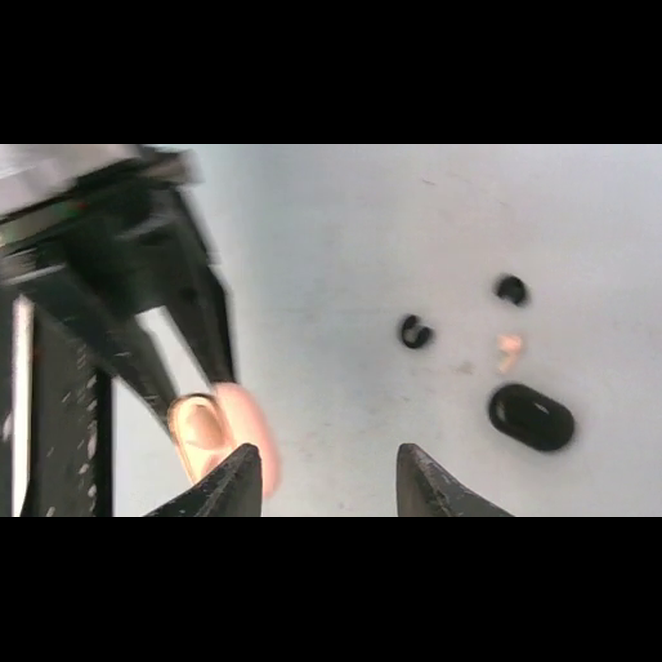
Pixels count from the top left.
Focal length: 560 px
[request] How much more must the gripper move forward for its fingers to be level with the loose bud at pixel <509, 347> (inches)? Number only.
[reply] 8.4
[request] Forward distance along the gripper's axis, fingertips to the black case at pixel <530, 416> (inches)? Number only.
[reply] 6.2
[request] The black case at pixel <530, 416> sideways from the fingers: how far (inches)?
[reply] right 5.8
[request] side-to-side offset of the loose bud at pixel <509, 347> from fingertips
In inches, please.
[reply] right 5.5
